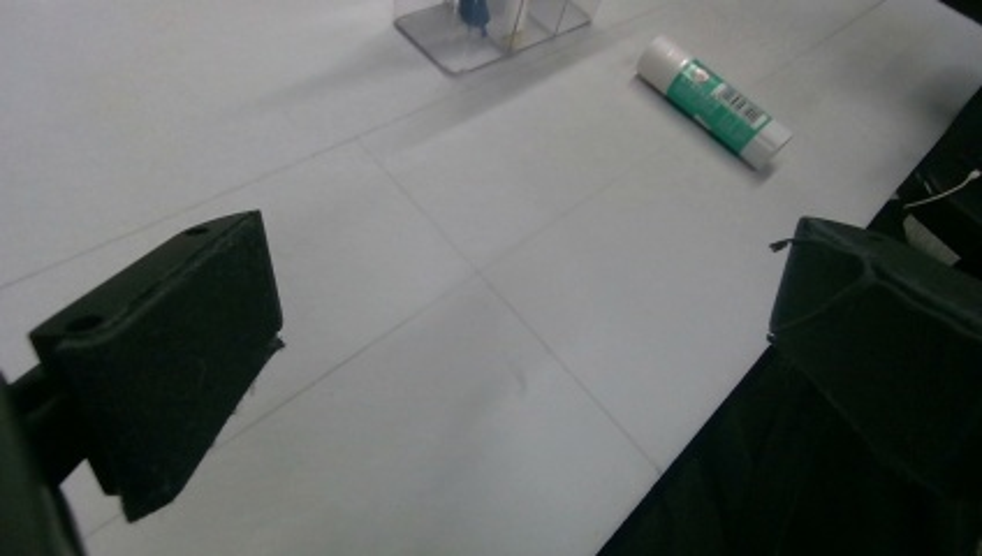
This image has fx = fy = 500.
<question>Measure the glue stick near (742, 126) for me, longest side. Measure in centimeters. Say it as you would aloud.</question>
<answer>ten centimetres</answer>
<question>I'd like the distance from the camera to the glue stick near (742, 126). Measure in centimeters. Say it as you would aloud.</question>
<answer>twenty-eight centimetres</answer>
